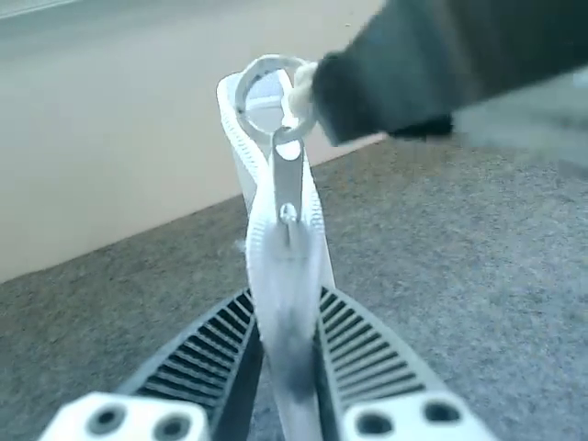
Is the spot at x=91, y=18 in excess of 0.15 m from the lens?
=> Yes.
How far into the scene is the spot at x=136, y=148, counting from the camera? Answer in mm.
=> About 441 mm.
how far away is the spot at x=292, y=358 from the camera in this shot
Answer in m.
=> About 0.116 m.
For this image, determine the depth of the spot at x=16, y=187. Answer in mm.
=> About 413 mm.
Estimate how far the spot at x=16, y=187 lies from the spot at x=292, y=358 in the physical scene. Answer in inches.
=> About 16.2 in.
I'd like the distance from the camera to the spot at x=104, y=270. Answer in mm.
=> About 436 mm.
